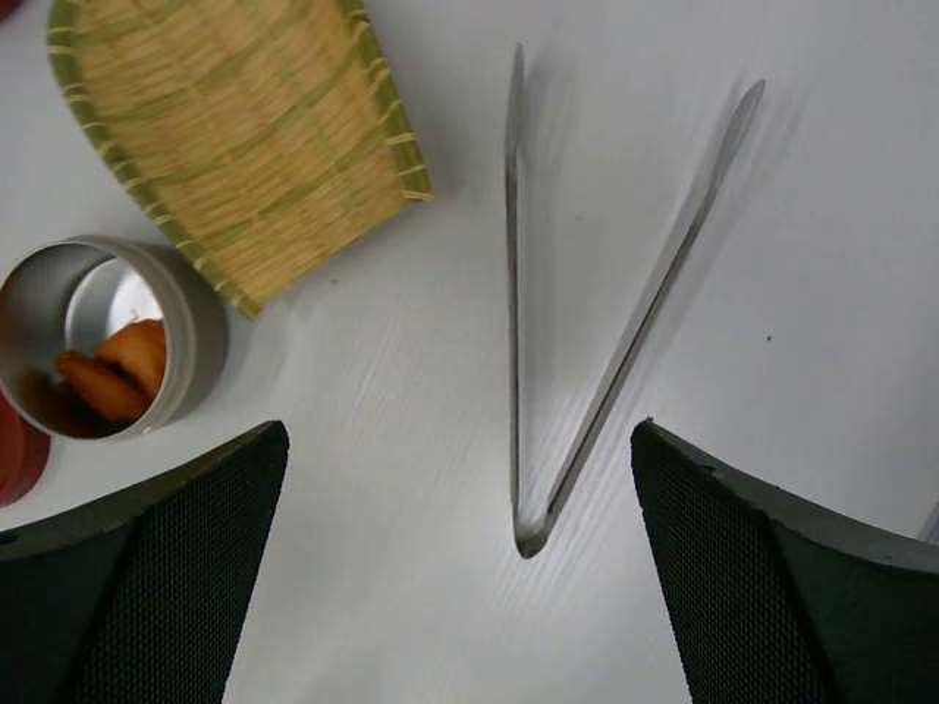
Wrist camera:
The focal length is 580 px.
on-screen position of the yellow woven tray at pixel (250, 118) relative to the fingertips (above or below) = above
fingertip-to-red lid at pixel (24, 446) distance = 35.0 cm
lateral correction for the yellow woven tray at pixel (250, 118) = left
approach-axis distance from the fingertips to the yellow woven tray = 23.7 cm
